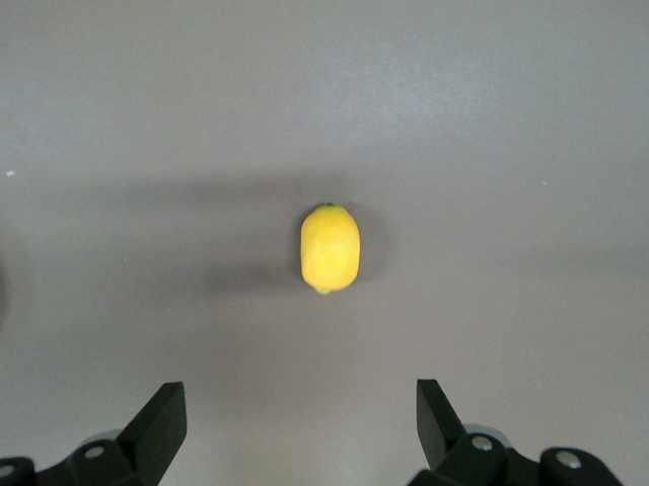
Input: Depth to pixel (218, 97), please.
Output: ~38.1 centimetres
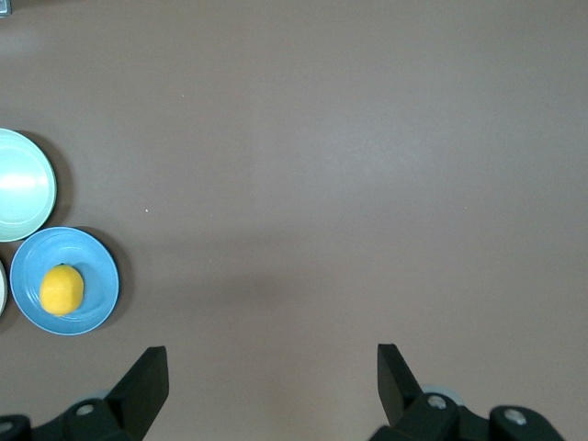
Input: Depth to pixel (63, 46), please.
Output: ~60.6 centimetres
